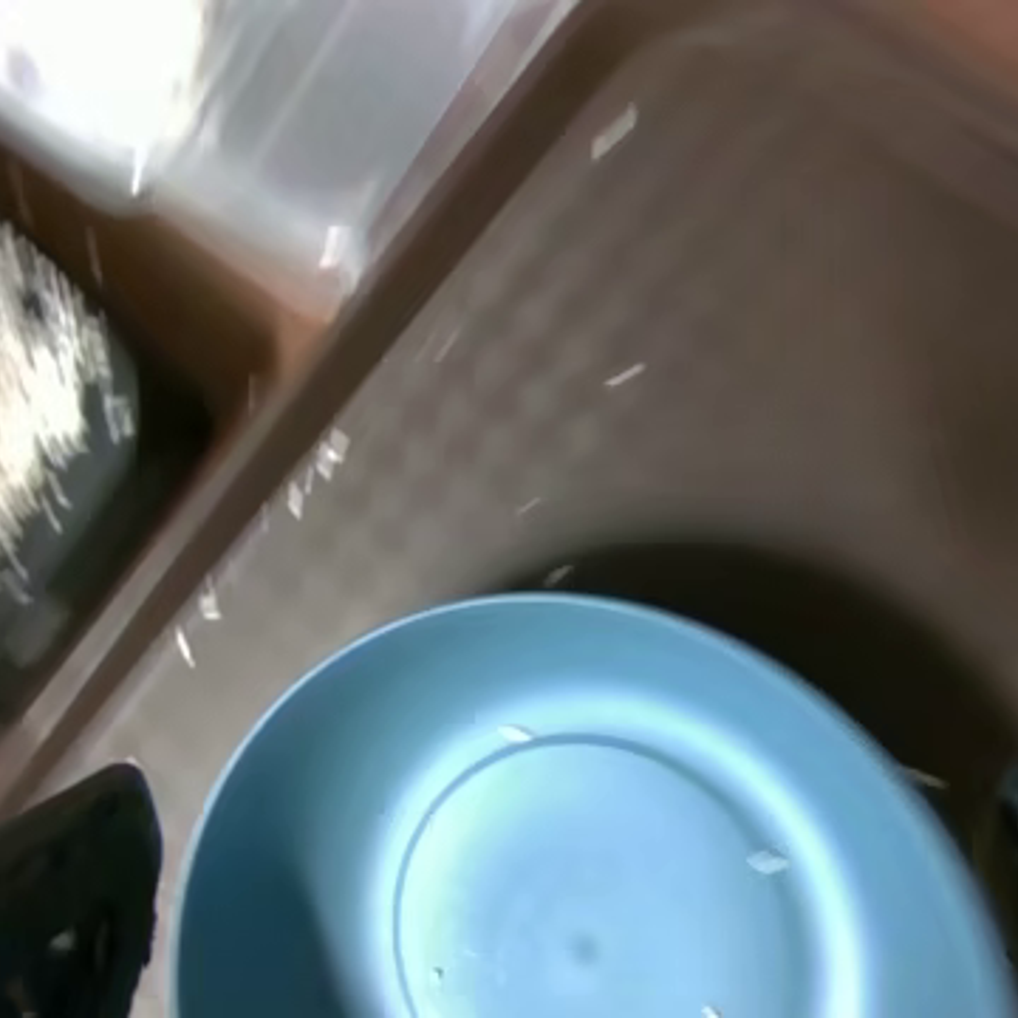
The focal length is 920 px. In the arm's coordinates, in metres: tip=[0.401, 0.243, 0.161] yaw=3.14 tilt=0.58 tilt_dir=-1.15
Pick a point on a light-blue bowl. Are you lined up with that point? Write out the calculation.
Light-blue bowl: pixel (550, 821)
Where the gripper would land: (707, 693)
Gap right in the image ≈ -0.046 m
Gap up in the image ≈ -0.039 m
Image right, in the arm's axes = (cos(yaw), sin(yaw)) = (cos(3.14), sin(3.14)) = (-1.000, 0.002)
Image up, in the arm's axes = (-sin(yaw), cos(yaw)) = (-0.002, -1.000)
Move = gap right × image right + gap up × image up = -0.046 × (-1.000, 0.002) + (-0.039) × (-0.002, -1.000) = (0.046, 0.039) m
New position = tip + move = (0.401, 0.243) + (0.046, 0.039) = (0.447, 0.282) m
Length of the move = √(0.046² + 0.039²) = 0.060 m
Lined up (within 0.02 m)? 0.060 ≥ 0.02, so no
